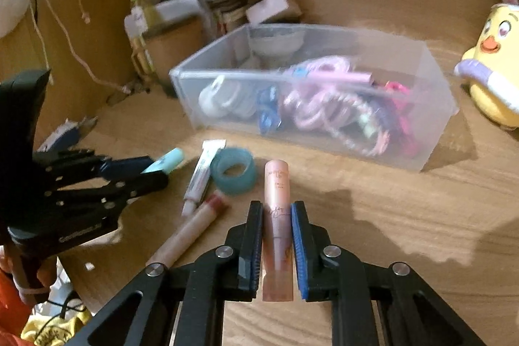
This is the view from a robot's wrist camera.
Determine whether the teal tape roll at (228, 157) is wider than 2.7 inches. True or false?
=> false
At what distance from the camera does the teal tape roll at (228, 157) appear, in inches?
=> Roughly 7.7 inches from the viewpoint.
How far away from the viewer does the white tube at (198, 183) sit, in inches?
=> It's about 7.0 inches away.
